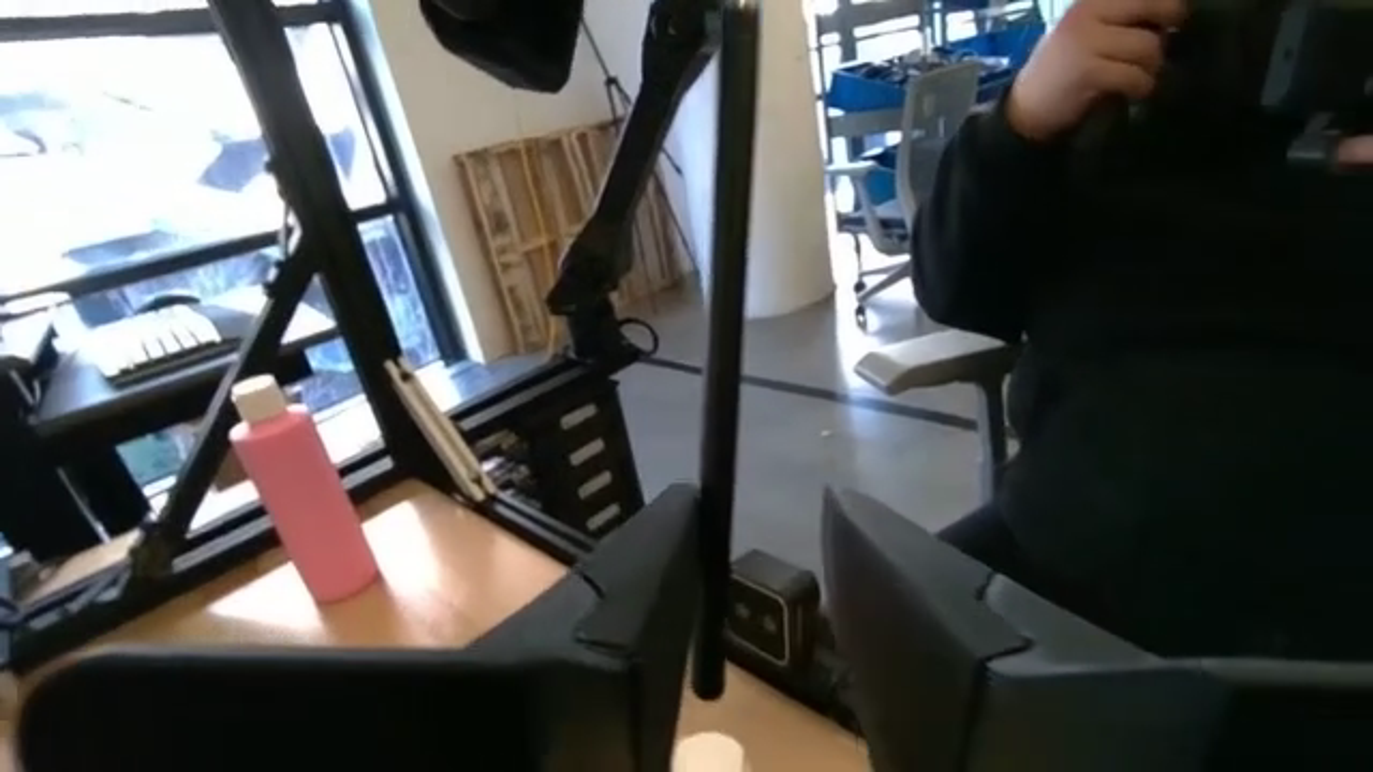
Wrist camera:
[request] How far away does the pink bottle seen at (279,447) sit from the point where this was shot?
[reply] 17.7 inches
